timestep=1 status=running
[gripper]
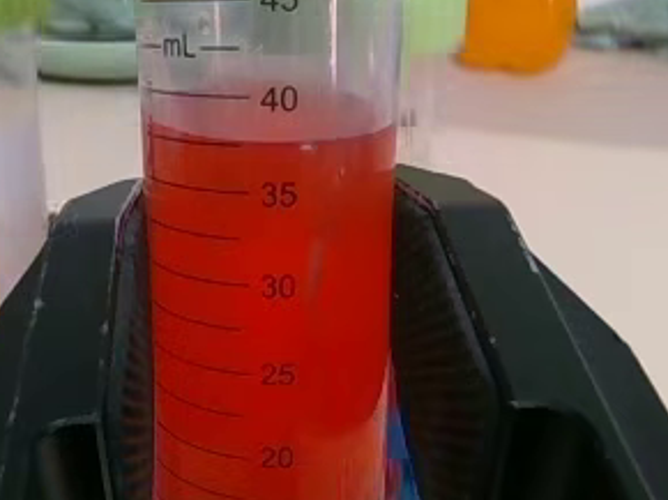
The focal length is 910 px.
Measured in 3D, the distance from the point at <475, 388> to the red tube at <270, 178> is 3 cm.
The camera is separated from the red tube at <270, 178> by 9 cm.
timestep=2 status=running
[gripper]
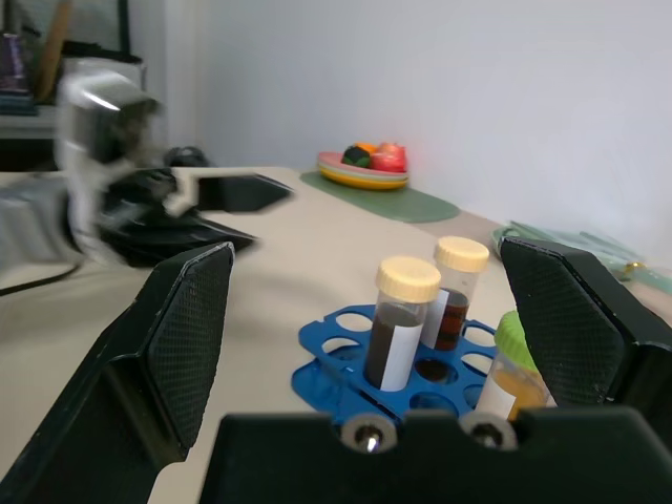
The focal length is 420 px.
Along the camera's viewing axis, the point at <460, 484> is 4 cm out.
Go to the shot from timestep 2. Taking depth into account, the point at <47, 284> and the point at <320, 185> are 54 cm apart.
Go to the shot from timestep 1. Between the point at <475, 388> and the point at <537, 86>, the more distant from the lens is the point at <537, 86>.
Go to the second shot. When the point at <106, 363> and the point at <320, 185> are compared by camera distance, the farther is the point at <320, 185>.
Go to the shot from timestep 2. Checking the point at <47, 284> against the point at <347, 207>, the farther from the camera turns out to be the point at <347, 207>.
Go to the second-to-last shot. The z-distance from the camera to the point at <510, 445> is 7 cm.
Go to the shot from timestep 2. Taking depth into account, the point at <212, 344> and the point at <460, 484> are 6 cm apart.
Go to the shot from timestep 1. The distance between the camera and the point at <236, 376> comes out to 9 cm.
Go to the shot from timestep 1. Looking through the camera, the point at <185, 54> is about 9 cm away.
